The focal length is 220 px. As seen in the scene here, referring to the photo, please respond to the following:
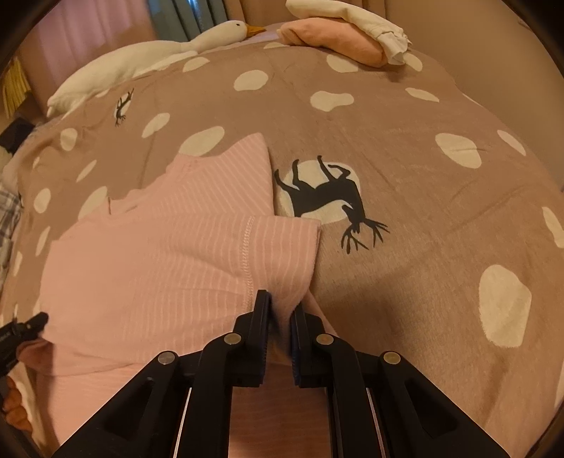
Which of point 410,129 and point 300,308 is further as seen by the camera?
point 410,129

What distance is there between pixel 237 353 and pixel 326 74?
436mm

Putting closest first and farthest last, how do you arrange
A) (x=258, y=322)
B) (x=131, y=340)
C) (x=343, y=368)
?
(x=343, y=368), (x=258, y=322), (x=131, y=340)

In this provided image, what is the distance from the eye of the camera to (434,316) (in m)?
0.10

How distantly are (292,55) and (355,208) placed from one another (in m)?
0.40

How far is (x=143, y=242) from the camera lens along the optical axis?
0.16 metres

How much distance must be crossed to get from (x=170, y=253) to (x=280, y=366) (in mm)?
109

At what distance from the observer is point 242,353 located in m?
0.07

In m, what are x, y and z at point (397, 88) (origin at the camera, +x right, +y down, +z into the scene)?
(0.208, -0.261, 0.298)

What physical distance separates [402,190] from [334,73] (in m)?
0.32

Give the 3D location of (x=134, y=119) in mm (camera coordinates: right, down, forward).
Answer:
(-321, -247, 355)

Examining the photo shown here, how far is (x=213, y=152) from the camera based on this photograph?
0.23 m

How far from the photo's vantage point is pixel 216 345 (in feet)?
0.23

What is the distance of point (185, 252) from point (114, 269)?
0.08 m

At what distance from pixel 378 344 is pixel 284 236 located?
3.28 inches

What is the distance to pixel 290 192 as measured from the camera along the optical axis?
175 millimetres

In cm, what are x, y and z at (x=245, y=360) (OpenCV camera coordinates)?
(-1.3, 4.7, 6.7)

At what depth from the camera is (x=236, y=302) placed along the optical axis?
0.382ft

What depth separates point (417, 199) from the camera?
0.15m

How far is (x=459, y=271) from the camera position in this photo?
115 mm

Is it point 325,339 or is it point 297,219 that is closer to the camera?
point 325,339

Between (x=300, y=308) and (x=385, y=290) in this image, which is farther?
(x=385, y=290)

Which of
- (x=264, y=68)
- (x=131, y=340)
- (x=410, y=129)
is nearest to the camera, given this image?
(x=131, y=340)
